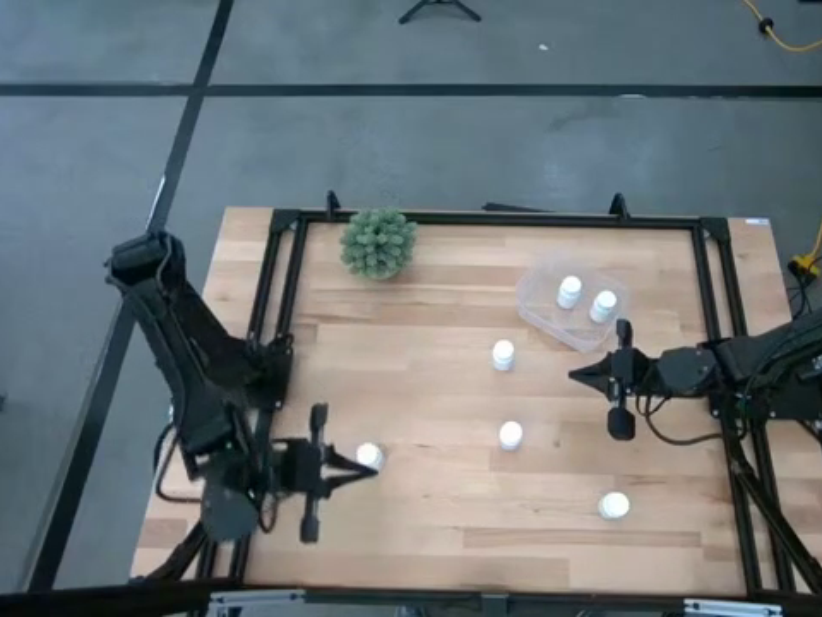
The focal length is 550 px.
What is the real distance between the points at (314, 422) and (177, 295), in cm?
27.0
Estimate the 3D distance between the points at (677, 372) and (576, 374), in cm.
18.9
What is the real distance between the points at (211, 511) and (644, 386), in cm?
58.6
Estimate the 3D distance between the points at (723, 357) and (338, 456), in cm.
57.3
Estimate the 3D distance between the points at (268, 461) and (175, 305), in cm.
27.1
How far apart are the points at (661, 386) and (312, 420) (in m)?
0.513
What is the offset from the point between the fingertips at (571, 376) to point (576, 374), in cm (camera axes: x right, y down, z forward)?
0.7, -0.4, -0.7
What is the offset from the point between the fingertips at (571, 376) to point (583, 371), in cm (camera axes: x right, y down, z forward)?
1.7, -1.0, -1.4
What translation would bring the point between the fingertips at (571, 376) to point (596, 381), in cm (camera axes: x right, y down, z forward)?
3.6, 0.4, -3.4
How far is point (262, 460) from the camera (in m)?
0.717
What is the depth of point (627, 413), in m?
0.829
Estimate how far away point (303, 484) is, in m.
0.674
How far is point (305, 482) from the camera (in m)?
0.675
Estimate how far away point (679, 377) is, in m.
0.749
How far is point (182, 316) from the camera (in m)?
0.803
